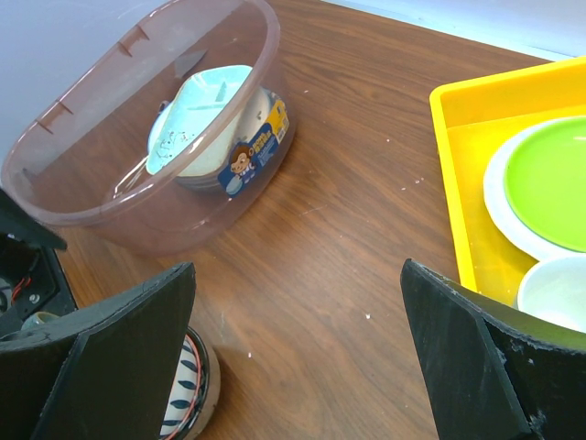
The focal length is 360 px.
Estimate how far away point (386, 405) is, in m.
0.338
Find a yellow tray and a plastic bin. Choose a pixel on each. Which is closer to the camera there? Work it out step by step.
Yellow tray: pixel (477, 114), depth ≈ 44.4 cm
Plastic bin: pixel (74, 171), depth ≈ 55.8 cm
Depths: 44.4 < 55.8
Answer: yellow tray
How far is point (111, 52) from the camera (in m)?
0.571
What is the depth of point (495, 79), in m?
0.409
